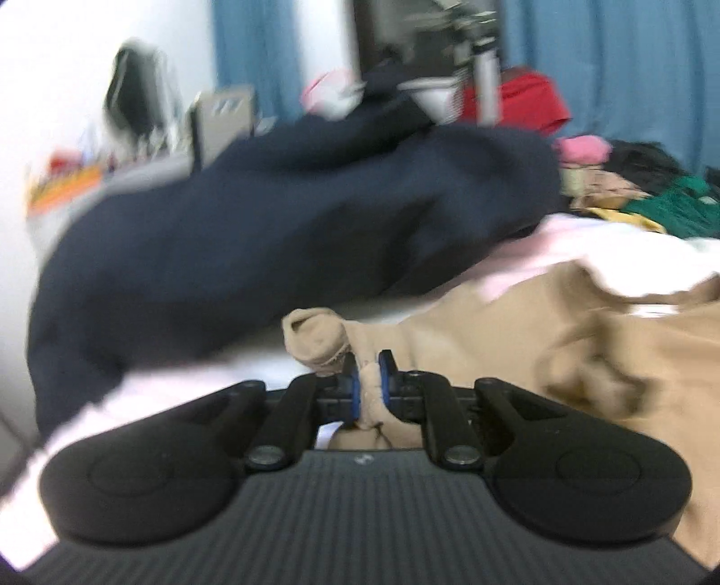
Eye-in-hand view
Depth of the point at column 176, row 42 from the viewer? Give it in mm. 1265
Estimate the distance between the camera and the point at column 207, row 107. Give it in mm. 981
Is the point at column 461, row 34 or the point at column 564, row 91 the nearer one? point at column 461, row 34
